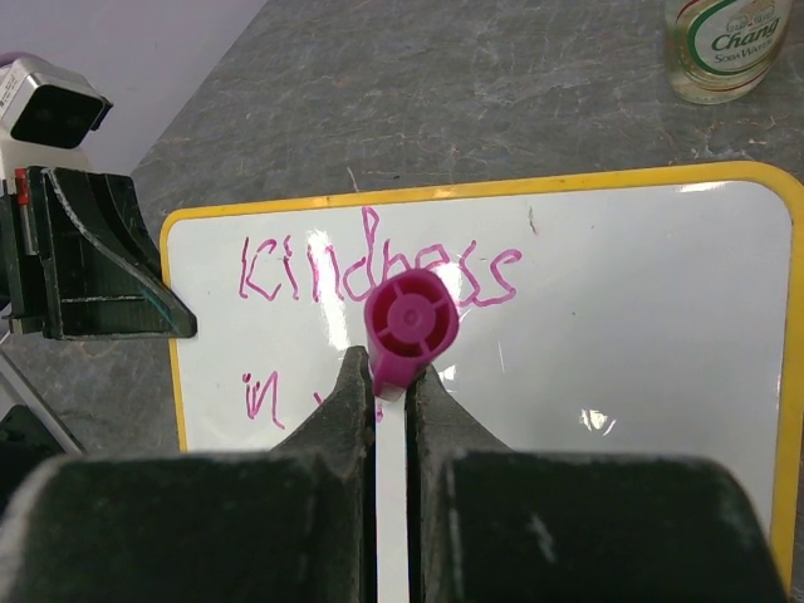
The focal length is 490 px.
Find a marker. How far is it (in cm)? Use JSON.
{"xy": [408, 322], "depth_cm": 7.2}
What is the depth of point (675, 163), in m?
0.320
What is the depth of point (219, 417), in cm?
28.2
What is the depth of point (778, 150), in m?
0.296
